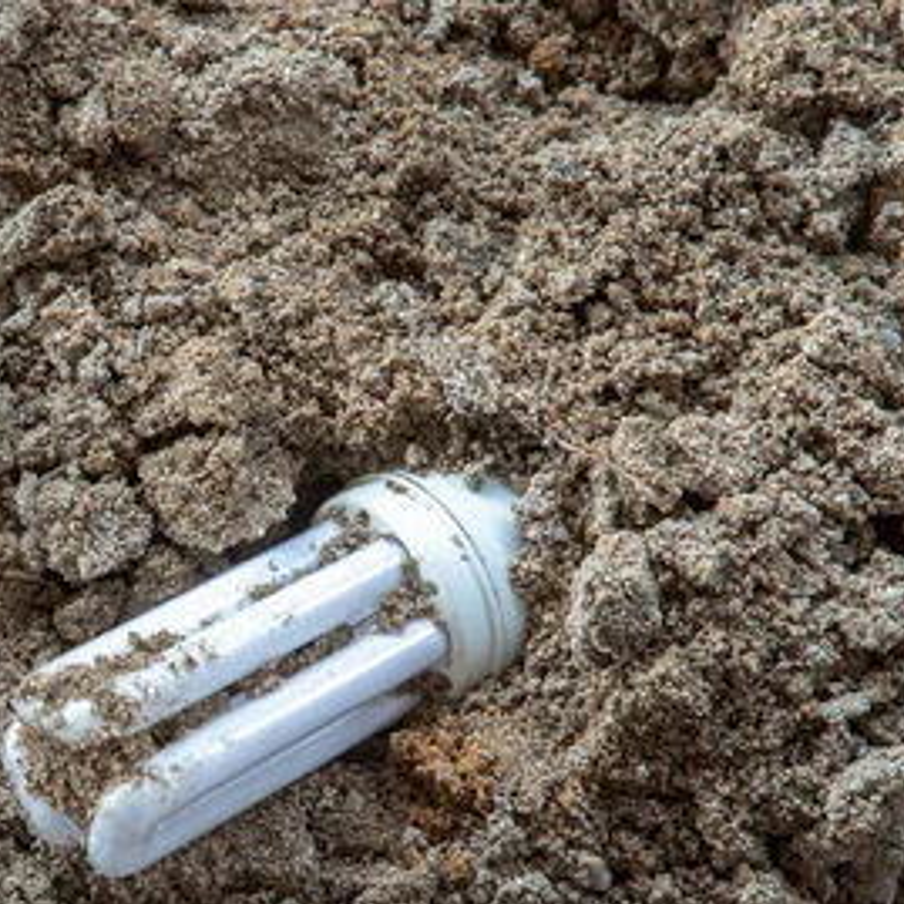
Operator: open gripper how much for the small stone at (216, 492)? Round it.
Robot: roughly 3 centimetres
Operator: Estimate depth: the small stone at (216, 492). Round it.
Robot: Looks like 67 centimetres.
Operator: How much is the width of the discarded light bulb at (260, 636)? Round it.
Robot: Around 4 centimetres, I'd say.
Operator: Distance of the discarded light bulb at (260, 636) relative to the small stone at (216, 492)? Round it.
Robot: Around 5 centimetres, point to point.
